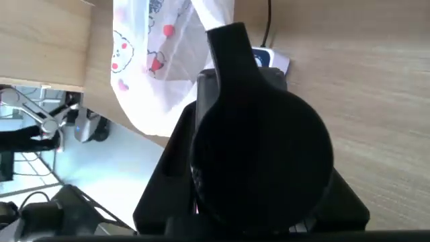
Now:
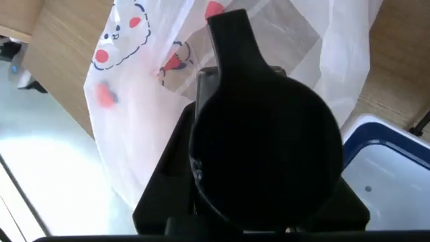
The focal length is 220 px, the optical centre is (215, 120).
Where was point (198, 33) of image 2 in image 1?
[164, 44]
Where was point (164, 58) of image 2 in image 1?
[146, 62]
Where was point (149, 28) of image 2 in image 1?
[132, 47]
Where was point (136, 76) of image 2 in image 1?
[135, 73]
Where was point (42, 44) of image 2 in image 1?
[90, 88]
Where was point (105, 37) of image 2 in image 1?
[114, 57]
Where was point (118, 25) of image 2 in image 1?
[117, 49]
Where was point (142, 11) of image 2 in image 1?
[126, 40]
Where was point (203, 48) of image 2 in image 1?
[169, 50]
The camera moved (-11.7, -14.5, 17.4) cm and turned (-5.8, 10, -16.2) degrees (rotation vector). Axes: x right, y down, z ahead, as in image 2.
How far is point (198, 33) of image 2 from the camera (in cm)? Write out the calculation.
Same point in image 1: (164, 44)
Lens distortion: small
Without the rotation = (164, 44) rotated by (5.8, -10, 16.2) degrees = (148, -5)
Shift in x = 148 − 198 = -50 px
Pixels from centre = 148 − 215 = -67 px
Depth = (focal length × move right − pixels from centre × move ahead) / shift = (220 × (-11.7) − (-67) × 17.4) / (-50) = (-2574 − (-1165.8)) / (-50) = -1408.2 / (-50) = 28.2 cm
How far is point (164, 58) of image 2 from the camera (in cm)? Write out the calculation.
Same point in image 1: (146, 62)
Lens distortion: small
Without the rotation = (146, 62) rotated by (5.8, -10, 16.2) degrees = (123, 8)
Shift in y = 8 − 58 = -50 px
Pixels from centre = 8 − 120 = -112 px
Depth = (focal length × move down − pixels from centre × move ahead) / shift = (220 × (-14.5) − (-112) × 17.4) / (-50) = (-3190 − (-1948.8)) / (-50) = -1241.2 / (-50) = 24.8 cm
